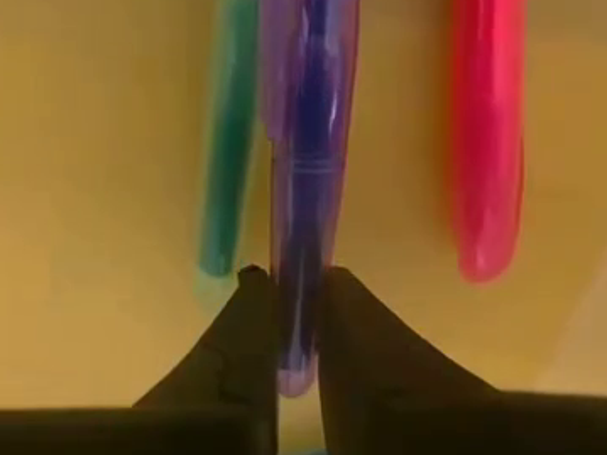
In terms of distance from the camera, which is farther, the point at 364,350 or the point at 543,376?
the point at 543,376

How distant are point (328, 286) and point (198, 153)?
1.60 inches

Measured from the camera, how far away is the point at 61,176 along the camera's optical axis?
0.11 metres

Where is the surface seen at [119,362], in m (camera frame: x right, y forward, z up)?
(-0.046, 0.134, -0.034)

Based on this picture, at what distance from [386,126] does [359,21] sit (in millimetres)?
22

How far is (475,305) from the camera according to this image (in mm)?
136

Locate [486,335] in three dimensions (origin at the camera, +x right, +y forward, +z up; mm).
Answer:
(43, 139, -26)

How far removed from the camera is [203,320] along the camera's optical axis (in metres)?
0.13

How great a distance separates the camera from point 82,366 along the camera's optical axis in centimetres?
13.3

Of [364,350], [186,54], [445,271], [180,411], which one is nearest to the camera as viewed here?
[180,411]

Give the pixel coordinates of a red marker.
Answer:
(489, 82)

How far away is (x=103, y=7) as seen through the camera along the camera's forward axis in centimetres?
10.2

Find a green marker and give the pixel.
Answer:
(235, 115)

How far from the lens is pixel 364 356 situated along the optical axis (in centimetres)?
7.2

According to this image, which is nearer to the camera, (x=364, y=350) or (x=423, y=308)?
(x=364, y=350)

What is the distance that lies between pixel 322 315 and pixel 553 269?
0.07m

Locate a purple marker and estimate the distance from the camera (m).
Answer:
[308,132], 0.104 m

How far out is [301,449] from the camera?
0.482 feet

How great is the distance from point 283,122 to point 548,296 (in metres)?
0.08

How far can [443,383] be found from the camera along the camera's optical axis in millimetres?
67
